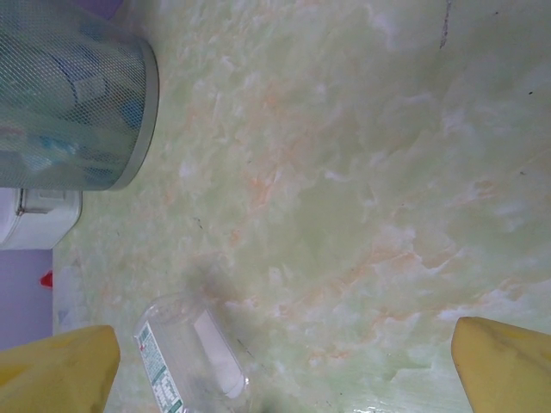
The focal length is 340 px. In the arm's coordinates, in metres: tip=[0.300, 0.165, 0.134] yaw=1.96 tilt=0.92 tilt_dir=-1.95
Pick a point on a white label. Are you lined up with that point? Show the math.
White label: at (169, 400)
Going straight down, the gripper lands at: (436, 296)
Gap right in the picture ≈ -0.169 m
Gap up in the picture ≈ -0.077 m
Picture right, in the arm's axes = (cos(yaw), sin(yaw)) = (cos(1.96), sin(1.96)) = (-0.379, 0.925)
Picture up, in the arm's axes = (-sin(yaw), cos(yaw)) = (-0.925, -0.379)
Move = gap right × picture right + gap up × picture up = -0.169 × (-0.379, 0.925) + (-0.077) × (-0.925, -0.379) = (0.135, -0.127) m
New position = tip + move = (0.300, 0.165) + (0.135, -0.127) = (0.435, 0.038) m
Length of the move = √(0.135² + (-0.127)²) = 0.185 m
Lined up (within 0.02 m)? 0.185 ≥ 0.02, so no
